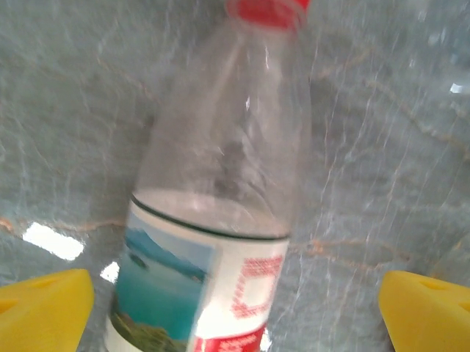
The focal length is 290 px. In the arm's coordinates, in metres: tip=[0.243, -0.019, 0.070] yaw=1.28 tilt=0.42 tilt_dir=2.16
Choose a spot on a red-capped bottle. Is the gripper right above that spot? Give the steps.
Red-capped bottle: at (220, 183)
Going straight down, the gripper lands at: (203, 227)
Error right in the picture ~ 0.010 m
Error up in the picture ~ 0.024 m
Picture right, in the arm's axes = (cos(yaw), sin(yaw)) = (cos(1.28), sin(1.28)) = (0.287, 0.958)
Picture up, in the arm's axes = (-sin(yaw), cos(yaw)) = (-0.958, 0.287)
Move = error right * picture right + error up * picture up = 0.010 * (0.287, 0.958) + 0.024 * (-0.958, 0.287) = (-0.020, 0.016) m
Goal = tip + move = (0.243, -0.019) + (-0.020, 0.016) = (0.223, -0.003) m
Distance to move = sqrt((-0.020)**2 + 0.016**2) = 0.026 m
Lined up (within 0.02 m)? 0.026 >= 0.02, so no
